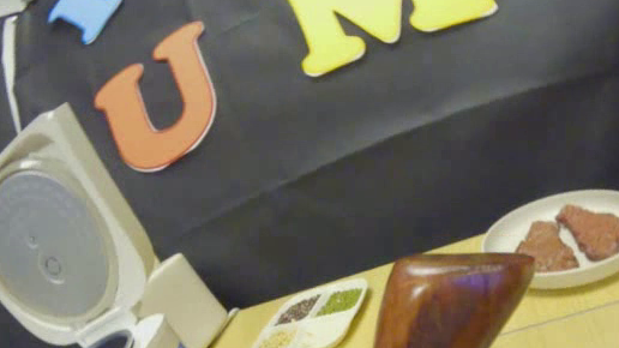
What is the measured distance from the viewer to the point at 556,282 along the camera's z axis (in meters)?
0.296

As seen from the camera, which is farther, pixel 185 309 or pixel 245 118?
pixel 245 118

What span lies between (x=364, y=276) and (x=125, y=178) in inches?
22.17

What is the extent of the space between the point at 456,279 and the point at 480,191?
0.583 meters

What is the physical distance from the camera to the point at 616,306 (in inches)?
9.17

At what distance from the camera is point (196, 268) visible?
2.483ft

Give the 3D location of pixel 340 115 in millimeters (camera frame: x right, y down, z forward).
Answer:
(47, -113, 649)

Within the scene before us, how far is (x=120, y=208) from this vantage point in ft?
1.035

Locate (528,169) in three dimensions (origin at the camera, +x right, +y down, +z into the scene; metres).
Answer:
(0.348, -0.024, 0.556)

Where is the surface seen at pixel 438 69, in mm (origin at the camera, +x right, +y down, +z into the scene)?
(193, -204, 588)

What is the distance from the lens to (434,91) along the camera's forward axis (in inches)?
23.39

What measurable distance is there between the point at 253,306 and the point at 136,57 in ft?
2.177

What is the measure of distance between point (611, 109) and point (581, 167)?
0.130 m

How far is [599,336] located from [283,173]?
1.849ft

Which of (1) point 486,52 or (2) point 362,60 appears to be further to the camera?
(2) point 362,60

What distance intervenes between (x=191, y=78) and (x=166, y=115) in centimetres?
9.5

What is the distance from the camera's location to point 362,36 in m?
0.625

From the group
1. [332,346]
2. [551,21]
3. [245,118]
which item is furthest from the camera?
[245,118]

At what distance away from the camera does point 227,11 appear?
26.99 inches

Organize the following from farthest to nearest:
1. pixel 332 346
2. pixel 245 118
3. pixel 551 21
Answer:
pixel 245 118, pixel 551 21, pixel 332 346

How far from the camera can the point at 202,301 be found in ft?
1.922

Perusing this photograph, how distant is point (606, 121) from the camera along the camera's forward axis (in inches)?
19.47

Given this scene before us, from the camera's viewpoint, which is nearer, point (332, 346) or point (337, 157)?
point (332, 346)
